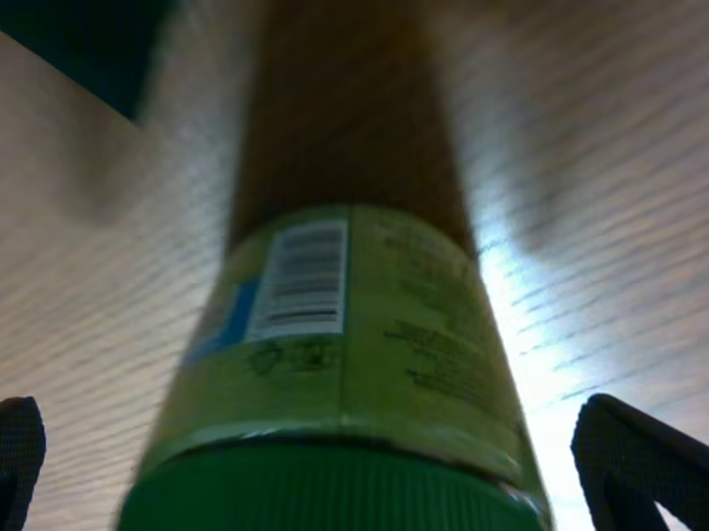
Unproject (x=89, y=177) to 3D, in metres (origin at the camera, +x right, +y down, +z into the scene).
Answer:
(-0.061, -0.020, 0.105)

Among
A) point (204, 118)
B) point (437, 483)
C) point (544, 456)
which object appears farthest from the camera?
point (544, 456)

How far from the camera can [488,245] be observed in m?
0.113

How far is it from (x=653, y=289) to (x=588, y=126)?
1.88 inches

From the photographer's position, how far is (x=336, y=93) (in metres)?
0.093

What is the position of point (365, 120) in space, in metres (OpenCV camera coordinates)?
(0.002, -0.029, 0.096)

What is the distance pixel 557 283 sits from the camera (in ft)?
0.391

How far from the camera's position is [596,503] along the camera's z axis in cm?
9.3

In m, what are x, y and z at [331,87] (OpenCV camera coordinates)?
(-0.005, -0.034, 0.092)

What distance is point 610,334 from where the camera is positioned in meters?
0.128

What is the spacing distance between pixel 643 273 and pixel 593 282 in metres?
0.011

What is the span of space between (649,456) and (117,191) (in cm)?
11.5

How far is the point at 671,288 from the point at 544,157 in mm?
49

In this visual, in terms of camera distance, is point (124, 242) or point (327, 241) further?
point (124, 242)

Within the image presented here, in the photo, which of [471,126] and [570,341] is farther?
[570,341]

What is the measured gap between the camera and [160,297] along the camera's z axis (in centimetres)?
12.6

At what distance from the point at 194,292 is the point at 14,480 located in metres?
0.057

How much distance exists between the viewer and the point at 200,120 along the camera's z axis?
9.6 cm

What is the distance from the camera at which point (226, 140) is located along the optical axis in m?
0.099

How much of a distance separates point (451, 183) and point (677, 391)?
94 millimetres

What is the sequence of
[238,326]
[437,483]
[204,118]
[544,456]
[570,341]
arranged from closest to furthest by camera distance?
[437,483], [238,326], [204,118], [570,341], [544,456]

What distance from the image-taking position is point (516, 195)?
10.5 cm

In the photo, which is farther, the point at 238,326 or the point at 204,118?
the point at 204,118
